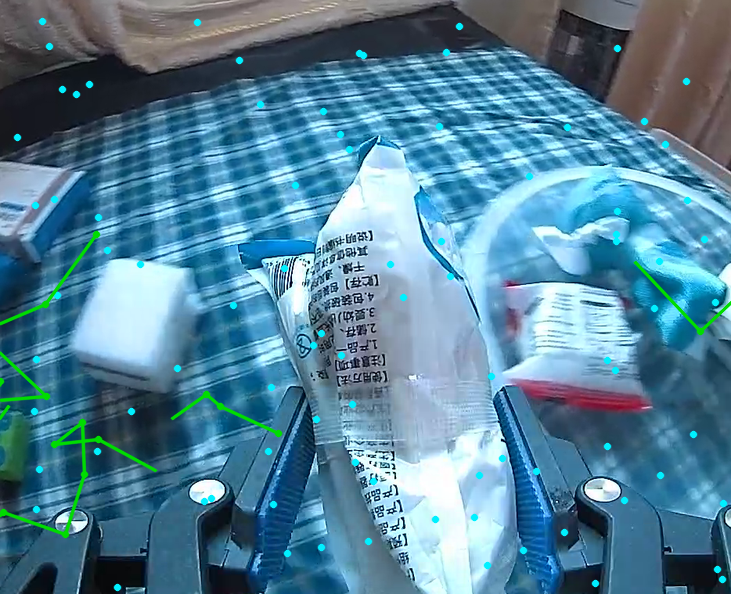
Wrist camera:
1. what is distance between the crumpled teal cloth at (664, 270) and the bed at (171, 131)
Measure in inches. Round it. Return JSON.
{"answer_in": 13}
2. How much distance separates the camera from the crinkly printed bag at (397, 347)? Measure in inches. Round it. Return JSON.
{"answer_in": 4}
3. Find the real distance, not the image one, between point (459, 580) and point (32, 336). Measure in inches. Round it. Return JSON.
{"answer_in": 9}
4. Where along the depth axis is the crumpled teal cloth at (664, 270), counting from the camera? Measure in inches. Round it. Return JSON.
{"answer_in": 8}
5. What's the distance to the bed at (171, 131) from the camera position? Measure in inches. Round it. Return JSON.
{"answer_in": 13}
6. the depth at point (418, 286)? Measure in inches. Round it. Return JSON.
{"answer_in": 4}
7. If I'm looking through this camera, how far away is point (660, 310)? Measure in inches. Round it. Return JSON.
{"answer_in": 8}
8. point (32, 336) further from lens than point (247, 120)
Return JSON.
{"answer": false}
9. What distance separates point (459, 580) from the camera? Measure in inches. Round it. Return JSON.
{"answer_in": 3}
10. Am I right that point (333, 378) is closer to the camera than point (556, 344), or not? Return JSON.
{"answer": true}
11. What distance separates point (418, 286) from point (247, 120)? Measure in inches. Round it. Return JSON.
{"answer_in": 11}
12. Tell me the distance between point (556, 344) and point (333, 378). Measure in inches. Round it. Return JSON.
{"answer_in": 5}
